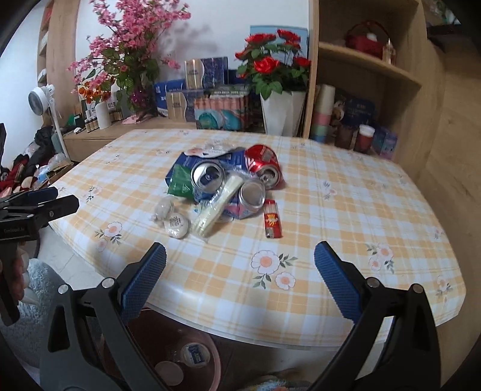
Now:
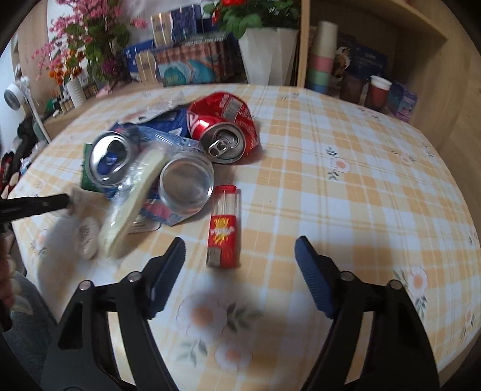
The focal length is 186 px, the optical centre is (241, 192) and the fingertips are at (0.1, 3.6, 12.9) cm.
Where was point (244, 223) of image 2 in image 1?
[281, 218]
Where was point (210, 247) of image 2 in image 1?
[267, 227]
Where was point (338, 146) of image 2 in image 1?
[331, 180]
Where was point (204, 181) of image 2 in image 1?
[261, 195]
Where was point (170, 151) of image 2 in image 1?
[243, 177]
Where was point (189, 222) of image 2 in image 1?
[251, 217]
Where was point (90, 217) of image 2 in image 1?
[177, 213]
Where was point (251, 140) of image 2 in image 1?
[281, 176]
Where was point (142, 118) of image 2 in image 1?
[206, 154]
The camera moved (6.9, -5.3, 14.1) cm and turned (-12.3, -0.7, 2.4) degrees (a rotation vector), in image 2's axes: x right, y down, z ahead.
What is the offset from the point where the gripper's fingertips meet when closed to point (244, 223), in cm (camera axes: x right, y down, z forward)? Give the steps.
Same point in image 1: (281, 218)
Lens distortion: small
Corrected for the turn = (281, 218) rotated by (12.3, 0.7, -2.4) degrees = (283, 176)
Disparity in y = 176 - 223 = -47 px
Pixels from centre = 176 - 192 = -16 px
Depth = (focal length * move down - pixels from centre * move ahead) / disparity = (186 * (-5.3) - (-16) * 14.1) / (-47) = (-985.8 - (-225.6)) / (-47) = -760.2 / (-47) = 16.2 cm
Right of the camera = (x - centre x) * depth / focal length = (244 - 241) * 16.2 / 186 = 0.3 cm
Down from the camera = (y - centre y) * depth / focal length = (223 - 192) * 16.2 / 186 = 2.7 cm
From the fingertips = (right, down, depth) - fingertips = (0.3, 2.7, 16.2) - (0.1, 3.6, 12.9) = (0.2, -0.9, 3.3) cm
Would closing now pinch that exact spot? no
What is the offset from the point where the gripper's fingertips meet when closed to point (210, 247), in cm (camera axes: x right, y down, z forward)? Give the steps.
Same point in image 1: (267, 227)
Lens distortion: small
Corrected for the turn = (267, 227) rotated by (12.3, 0.7, -2.4) degrees = (269, 186)
Disparity in y = 186 - 247 = -61 px
Pixels from centre = 186 - 192 = -6 px
Depth = (focal length * move down - pixels from centre * move ahead) / disparity = (186 * (-5.3) - (-6) * 14.1) / (-61) = (-985.8 - (-84.6)) / (-61) = -901.2 / (-61) = 14.8 cm
Right of the camera = (x - centre x) * depth / focal length = (210 - 241) * 14.8 / 186 = -2.5 cm
Down from the camera = (y - centre y) * depth / focal length = (247 - 192) * 14.8 / 186 = 4.4 cm
From the fingertips = (right, down, depth) - fingertips = (-2.5, 4.4, 14.8) - (0.1, 3.6, 12.9) = (-2.6, 0.8, 1.9) cm
Would closing now pinch that exact spot? no
